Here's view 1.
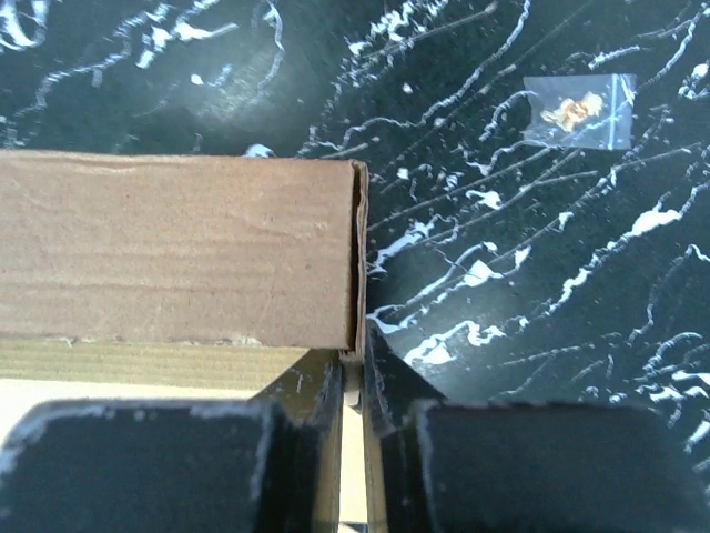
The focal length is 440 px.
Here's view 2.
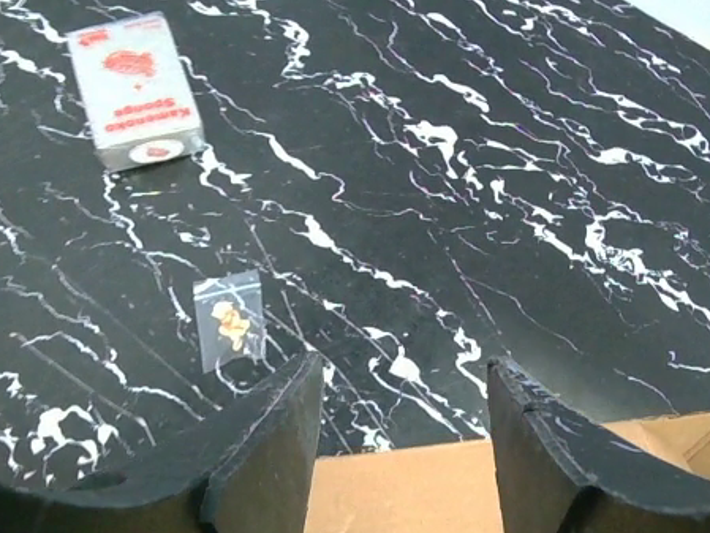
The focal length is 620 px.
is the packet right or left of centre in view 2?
Left.
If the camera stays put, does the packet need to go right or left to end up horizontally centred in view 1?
Left.
